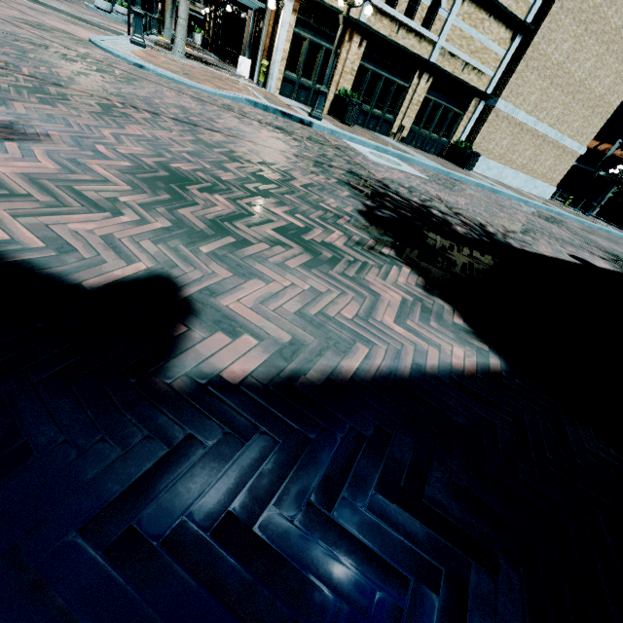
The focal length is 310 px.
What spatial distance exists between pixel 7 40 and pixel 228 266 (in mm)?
6512

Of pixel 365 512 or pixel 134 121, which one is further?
pixel 134 121

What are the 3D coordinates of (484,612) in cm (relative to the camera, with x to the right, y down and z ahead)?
(51, 88, 91)

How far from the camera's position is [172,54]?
36.4 feet

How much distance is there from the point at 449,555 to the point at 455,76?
19.6 m

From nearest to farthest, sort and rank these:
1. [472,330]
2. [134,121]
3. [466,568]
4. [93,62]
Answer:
[466,568]
[472,330]
[134,121]
[93,62]

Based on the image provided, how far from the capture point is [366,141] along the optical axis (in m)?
9.95

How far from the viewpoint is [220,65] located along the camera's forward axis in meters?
16.1

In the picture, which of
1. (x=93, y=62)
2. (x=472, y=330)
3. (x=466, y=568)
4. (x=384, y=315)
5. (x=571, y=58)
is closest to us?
(x=466, y=568)

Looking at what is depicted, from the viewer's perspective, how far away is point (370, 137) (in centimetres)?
1216

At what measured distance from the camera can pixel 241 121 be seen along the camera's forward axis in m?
6.09

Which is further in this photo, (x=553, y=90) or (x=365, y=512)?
(x=553, y=90)

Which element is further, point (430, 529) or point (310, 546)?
point (430, 529)

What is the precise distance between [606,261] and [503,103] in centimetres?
1368

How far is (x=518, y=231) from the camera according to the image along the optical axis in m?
6.90

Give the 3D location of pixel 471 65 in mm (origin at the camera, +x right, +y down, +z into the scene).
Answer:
(7767, -11922, 15109)

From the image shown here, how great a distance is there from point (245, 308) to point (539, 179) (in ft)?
88.3

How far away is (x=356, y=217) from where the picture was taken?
3.59 m

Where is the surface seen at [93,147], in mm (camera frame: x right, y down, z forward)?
(-1855, -1399, 2656)

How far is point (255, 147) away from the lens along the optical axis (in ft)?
15.3

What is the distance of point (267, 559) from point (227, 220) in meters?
2.14

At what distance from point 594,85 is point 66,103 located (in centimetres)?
2622

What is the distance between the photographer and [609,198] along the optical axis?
33156 millimetres
